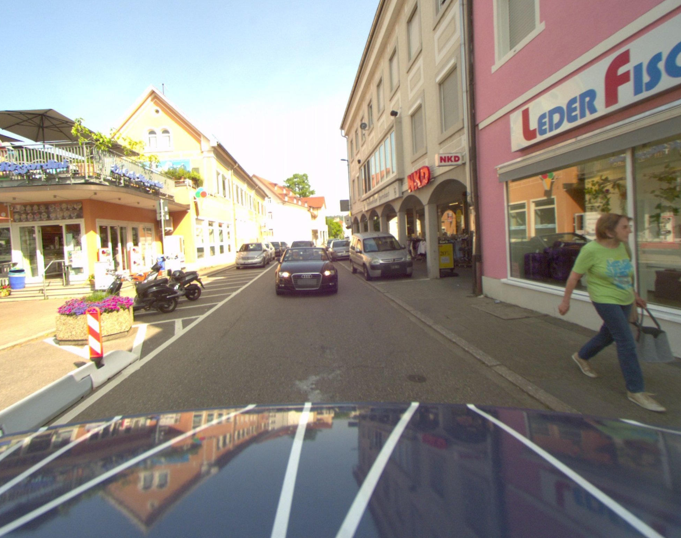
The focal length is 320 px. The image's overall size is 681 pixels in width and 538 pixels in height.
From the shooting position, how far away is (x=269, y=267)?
1968 cm

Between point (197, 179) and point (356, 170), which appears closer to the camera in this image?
point (197, 179)

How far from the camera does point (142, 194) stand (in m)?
12.7

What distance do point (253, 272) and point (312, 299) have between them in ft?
30.0

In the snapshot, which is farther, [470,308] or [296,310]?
[470,308]

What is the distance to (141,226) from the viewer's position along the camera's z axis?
13.7 meters

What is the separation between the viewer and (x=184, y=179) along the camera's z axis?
52.6 feet

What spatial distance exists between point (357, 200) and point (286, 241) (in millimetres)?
37005

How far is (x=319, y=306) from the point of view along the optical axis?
8132 mm

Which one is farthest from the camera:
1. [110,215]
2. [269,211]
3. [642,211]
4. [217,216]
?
[269,211]

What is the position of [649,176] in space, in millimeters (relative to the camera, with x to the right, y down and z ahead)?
(4534, -1398, 5101)

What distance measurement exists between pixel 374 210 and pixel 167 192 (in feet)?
37.0

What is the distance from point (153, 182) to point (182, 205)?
2564 mm

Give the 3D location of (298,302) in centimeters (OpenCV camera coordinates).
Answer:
(-120, 90, 865)

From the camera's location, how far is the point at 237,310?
25.6 ft

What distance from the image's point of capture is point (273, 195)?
57579 millimetres

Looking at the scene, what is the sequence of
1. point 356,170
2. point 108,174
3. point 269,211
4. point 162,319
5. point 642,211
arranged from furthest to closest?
point 269,211 > point 356,170 > point 108,174 > point 162,319 > point 642,211

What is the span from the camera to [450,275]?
1169 cm

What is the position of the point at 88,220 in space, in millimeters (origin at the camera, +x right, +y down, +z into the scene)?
(-8947, -1703, 10221)

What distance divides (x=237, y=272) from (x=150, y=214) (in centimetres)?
552

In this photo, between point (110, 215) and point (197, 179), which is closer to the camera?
point (110, 215)

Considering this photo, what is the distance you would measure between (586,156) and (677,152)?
0.86 m

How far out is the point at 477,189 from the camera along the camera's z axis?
7.46 metres
